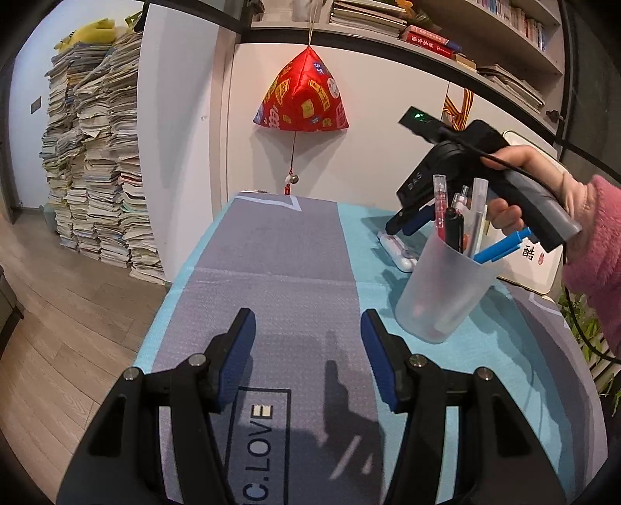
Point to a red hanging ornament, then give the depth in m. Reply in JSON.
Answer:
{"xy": [303, 96], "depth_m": 0.335}

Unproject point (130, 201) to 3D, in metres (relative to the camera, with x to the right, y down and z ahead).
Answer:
(-0.656, -0.190, 0.662)

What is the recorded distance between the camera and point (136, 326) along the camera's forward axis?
0.663 m

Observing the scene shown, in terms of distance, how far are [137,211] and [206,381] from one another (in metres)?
0.884

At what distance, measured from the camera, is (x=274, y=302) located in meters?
0.210

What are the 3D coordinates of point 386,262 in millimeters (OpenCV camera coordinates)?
(92, 10, 285)

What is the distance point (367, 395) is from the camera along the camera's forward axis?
15.0cm

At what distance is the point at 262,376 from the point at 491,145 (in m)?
0.270

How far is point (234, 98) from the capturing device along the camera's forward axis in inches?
18.19

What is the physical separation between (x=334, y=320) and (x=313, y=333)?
0.025 meters

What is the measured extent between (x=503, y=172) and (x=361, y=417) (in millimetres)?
239

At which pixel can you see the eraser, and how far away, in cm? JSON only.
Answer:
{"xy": [396, 250], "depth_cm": 28.5}

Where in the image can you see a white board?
[532, 263]

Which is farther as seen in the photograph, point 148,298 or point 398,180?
point 148,298

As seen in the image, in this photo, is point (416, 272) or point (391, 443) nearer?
point (391, 443)

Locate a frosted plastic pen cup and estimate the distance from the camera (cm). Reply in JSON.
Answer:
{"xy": [443, 291], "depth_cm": 16.5}

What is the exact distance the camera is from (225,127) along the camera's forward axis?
506mm

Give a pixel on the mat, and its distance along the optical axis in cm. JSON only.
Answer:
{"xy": [272, 248], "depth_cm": 27.4}

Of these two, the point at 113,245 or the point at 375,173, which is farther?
the point at 113,245

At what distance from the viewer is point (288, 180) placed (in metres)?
0.470

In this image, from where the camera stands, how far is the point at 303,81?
33.3 centimetres

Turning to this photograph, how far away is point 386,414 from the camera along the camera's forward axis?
0.137 meters
